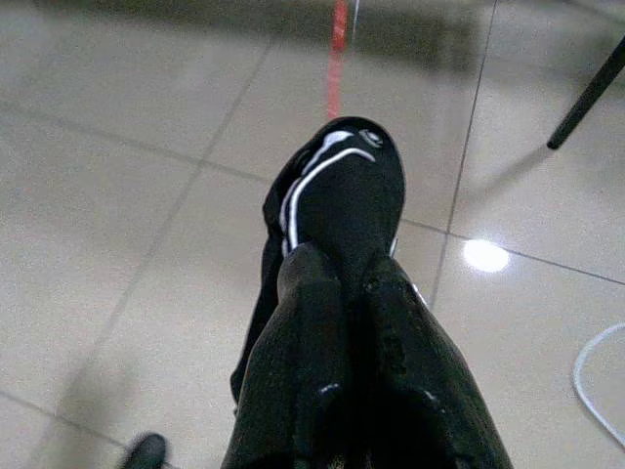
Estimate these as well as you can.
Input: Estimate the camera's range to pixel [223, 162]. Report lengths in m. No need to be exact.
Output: around 0.84 m
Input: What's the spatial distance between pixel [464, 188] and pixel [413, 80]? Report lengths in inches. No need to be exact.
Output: around 12 in
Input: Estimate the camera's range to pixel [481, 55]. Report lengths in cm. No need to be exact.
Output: around 97 cm
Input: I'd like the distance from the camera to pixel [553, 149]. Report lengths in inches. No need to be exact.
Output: around 33 in
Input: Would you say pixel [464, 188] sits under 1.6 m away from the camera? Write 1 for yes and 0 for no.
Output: 1
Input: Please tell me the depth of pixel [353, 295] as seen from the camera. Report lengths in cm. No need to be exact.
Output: around 8 cm
